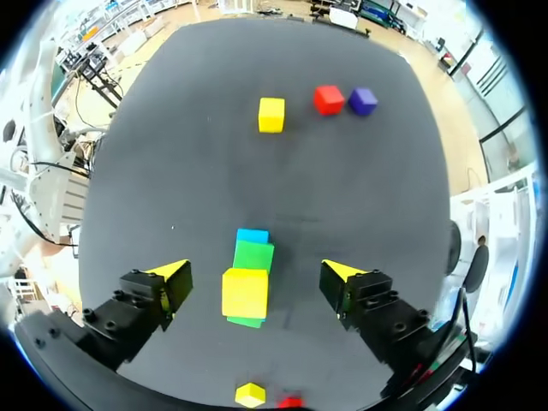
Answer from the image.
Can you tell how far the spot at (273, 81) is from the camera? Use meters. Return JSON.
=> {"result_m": 0.241}
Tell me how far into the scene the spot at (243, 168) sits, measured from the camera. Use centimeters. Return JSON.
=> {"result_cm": 21.6}
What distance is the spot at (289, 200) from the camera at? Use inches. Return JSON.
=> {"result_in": 8.2}
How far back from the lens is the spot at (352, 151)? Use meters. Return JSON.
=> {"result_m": 0.217}
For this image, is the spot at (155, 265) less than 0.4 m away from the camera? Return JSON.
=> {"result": true}
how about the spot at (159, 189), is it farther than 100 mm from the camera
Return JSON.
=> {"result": true}
